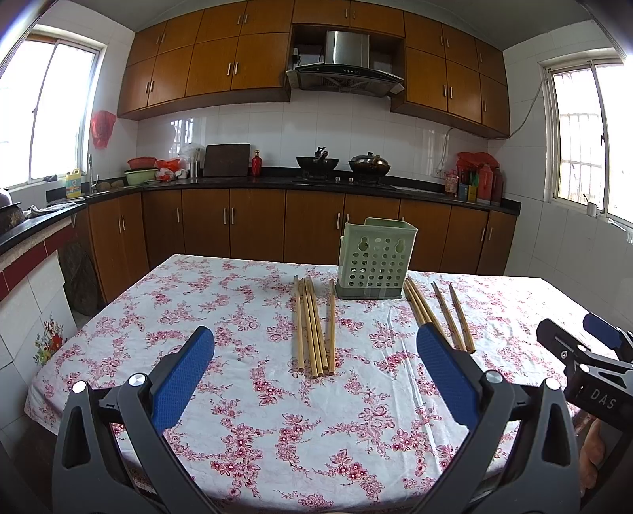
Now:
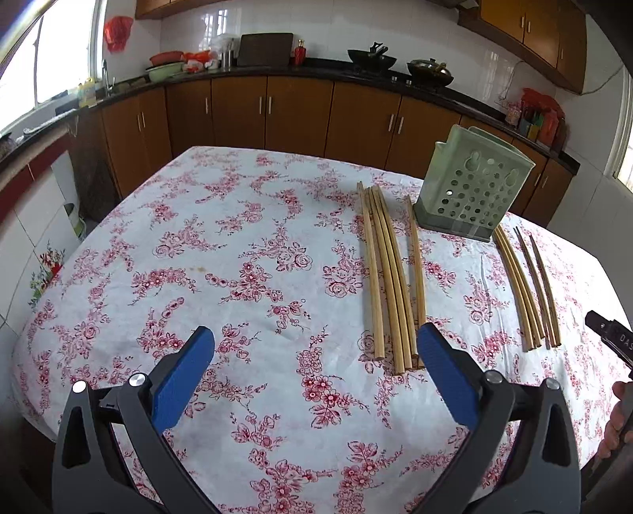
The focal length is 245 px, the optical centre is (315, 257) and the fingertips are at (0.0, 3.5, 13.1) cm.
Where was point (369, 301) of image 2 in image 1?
[296, 343]
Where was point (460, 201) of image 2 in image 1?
[363, 274]
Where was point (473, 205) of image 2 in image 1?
[375, 274]
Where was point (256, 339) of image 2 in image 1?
[226, 363]
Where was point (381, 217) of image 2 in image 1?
[308, 296]
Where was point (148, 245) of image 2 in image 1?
[154, 317]
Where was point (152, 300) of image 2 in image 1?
[160, 346]
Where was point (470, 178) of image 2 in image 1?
[366, 256]
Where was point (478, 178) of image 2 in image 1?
[372, 254]
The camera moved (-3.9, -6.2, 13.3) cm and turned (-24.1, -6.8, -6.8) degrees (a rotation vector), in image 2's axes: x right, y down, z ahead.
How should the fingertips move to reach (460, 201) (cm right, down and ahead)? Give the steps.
Same point in image 1: (363, 274)
Lens distortion: too large to triangulate
Depth by eye ≈ 26.0 cm
Right of the camera ≈ 18.0 cm
Down from the camera ≈ -7.0 cm
From the fingertips = (right, down, depth) − fingertips = (18.0, -7.0, 26.0) − (0.0, 3.5, 13.1) = (18.0, -10.5, 12.9) cm
Would closing now pinch that exact spot? no
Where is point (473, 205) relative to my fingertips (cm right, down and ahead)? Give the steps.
Same point in image 1: (375, 274)
Lens distortion: too large to triangulate
Depth by eye ≈ 26.0 cm
Right of the camera ≈ 20.2 cm
Down from the camera ≈ -6.5 cm
From the fingertips = (right, down, depth) − fingertips = (20.2, -6.5, 26.0) − (0.0, 3.5, 13.1) = (20.2, -10.0, 12.9) cm
Would closing now pinch that exact spot? no
